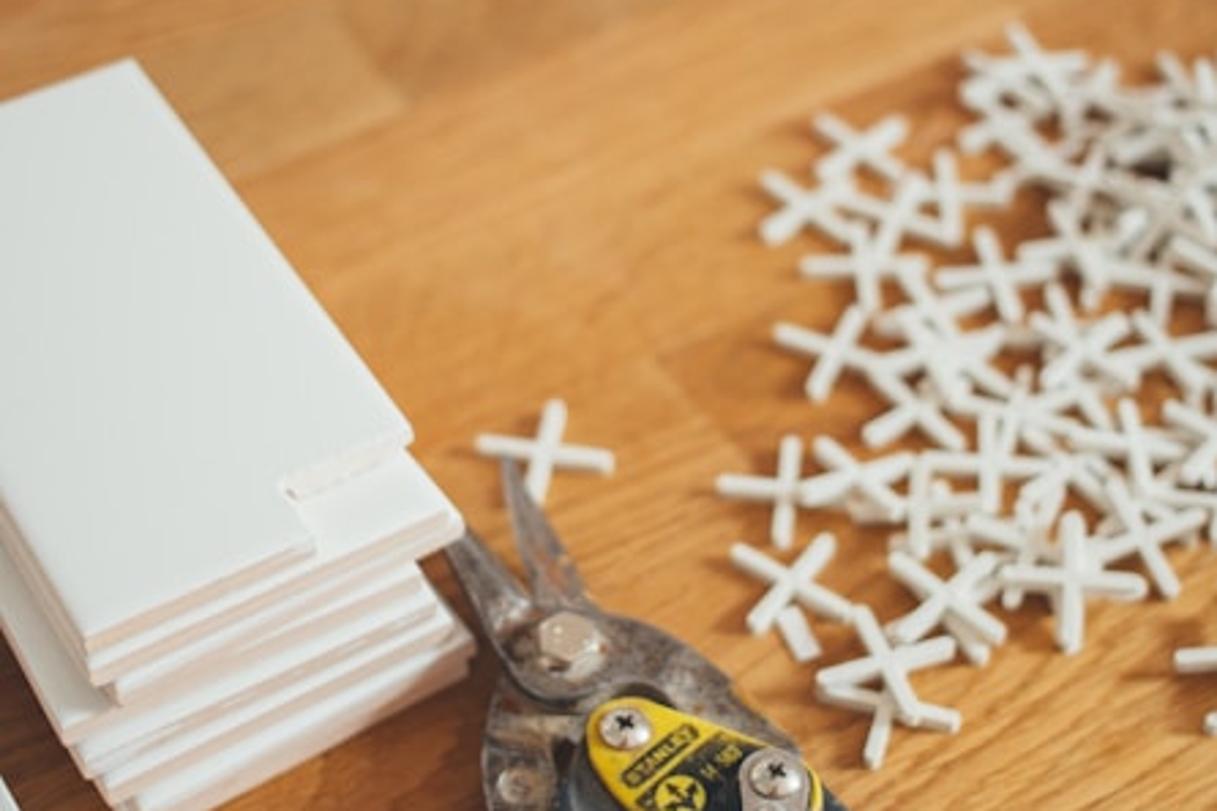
depth to the white plastic tile spacer at (1073, 582) (cm): 54.9
depth to the point at (896, 61) (cm): 66.9
the yellow and black label depth (from camera) (cm): 49.9
distance from camera to the point at (555, 771) (cm): 51.0
camera range to the point at (1201, 785) (cm): 52.6
3D dist the point at (784, 222) to the yellow and black label at (675, 774) (cm): 16.2
viewer distance to the point at (784, 222) (cm): 62.5
